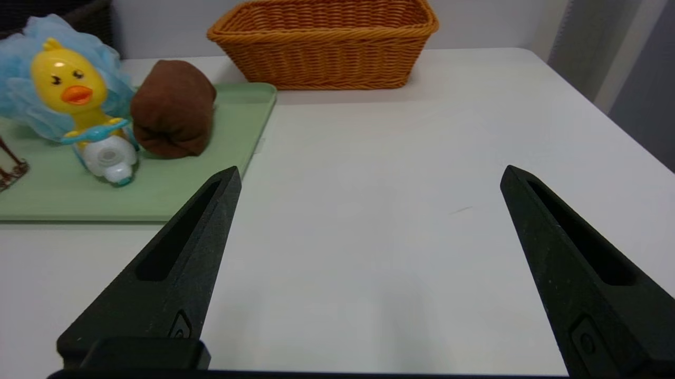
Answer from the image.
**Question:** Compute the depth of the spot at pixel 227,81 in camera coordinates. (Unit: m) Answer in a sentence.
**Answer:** The z-distance from the camera to the spot at pixel 227,81 is 0.522m.

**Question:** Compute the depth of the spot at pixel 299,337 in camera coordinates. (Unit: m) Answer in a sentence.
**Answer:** The z-distance from the camera to the spot at pixel 299,337 is 0.209m.

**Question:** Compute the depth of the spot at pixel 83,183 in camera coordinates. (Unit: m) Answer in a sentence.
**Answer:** The z-distance from the camera to the spot at pixel 83,183 is 0.335m.

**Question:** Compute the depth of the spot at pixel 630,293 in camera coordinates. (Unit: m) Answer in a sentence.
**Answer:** The z-distance from the camera to the spot at pixel 630,293 is 0.069m.

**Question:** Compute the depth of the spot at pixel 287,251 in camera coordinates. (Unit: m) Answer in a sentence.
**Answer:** The z-distance from the camera to the spot at pixel 287,251 is 0.262m.

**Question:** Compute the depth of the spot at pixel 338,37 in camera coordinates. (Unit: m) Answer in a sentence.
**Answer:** The z-distance from the camera to the spot at pixel 338,37 is 0.404m.

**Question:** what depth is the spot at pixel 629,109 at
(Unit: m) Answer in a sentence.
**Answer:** As far as I can tell, the spot at pixel 629,109 is 0.574m from the camera.

